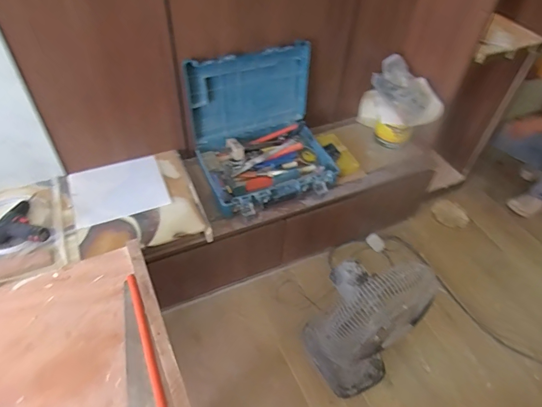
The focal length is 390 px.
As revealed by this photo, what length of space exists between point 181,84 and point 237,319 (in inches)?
35.41

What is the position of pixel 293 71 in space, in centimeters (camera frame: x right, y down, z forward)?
(8.6, -50.4, 148.4)

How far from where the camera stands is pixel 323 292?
1.633m

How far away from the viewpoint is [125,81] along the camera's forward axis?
4.210 ft

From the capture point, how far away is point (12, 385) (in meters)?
0.855

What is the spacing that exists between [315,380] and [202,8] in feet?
4.319

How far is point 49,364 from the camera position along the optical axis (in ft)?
2.933

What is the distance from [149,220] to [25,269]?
369 millimetres

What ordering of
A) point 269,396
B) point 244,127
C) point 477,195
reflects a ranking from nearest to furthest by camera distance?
point 269,396 → point 244,127 → point 477,195

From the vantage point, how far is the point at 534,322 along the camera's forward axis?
1513 mm

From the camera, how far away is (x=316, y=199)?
4.802 ft

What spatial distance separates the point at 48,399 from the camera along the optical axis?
845mm

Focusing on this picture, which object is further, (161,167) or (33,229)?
(161,167)

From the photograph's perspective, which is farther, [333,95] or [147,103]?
[333,95]

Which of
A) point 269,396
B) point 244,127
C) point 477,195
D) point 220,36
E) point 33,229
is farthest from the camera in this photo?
point 477,195

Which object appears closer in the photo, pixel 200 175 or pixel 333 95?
pixel 200 175

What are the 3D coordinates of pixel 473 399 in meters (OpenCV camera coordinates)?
(0.715, 0.689, 1.368)

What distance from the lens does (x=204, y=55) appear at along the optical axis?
1.275m

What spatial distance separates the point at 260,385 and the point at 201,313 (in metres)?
0.339

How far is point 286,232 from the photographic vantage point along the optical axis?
1.507 m

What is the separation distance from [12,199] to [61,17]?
0.576 metres

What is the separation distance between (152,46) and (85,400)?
1013mm

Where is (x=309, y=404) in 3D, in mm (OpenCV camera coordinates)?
(136, 710, 1373)
